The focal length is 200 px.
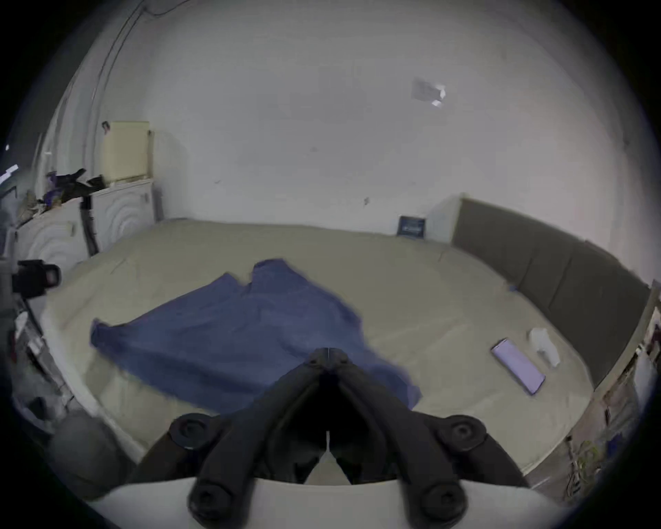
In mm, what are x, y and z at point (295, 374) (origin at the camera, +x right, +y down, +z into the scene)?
(-16, 50, 81)

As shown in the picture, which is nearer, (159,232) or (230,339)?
(230,339)

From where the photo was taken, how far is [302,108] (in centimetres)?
89.6

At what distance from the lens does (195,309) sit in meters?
0.374

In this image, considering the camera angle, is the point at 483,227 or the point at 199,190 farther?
the point at 199,190

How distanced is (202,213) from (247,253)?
2.825 feet

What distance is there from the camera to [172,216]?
120.6 centimetres

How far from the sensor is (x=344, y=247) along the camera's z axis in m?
0.831

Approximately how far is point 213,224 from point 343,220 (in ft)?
2.693

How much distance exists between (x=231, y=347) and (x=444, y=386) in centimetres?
38.1

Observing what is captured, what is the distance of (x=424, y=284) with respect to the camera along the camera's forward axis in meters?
0.558

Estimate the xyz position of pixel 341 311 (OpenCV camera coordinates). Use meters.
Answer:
(0.024, 0.105, 0.428)

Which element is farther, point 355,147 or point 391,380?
point 355,147

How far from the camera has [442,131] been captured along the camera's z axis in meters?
0.882

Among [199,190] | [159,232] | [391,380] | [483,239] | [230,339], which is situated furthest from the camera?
[199,190]

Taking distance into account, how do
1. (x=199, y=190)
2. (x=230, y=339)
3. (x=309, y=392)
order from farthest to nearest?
1. (x=199, y=190)
2. (x=230, y=339)
3. (x=309, y=392)

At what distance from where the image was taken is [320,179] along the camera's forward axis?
1.074 metres

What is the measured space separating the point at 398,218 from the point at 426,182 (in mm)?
284

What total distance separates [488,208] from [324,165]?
2.989 feet

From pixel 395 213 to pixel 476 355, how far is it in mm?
964

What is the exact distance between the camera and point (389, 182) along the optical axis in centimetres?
105.3

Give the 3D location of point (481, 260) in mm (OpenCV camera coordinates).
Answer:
(706, -20, 739)

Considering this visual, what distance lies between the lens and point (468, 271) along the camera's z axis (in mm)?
645
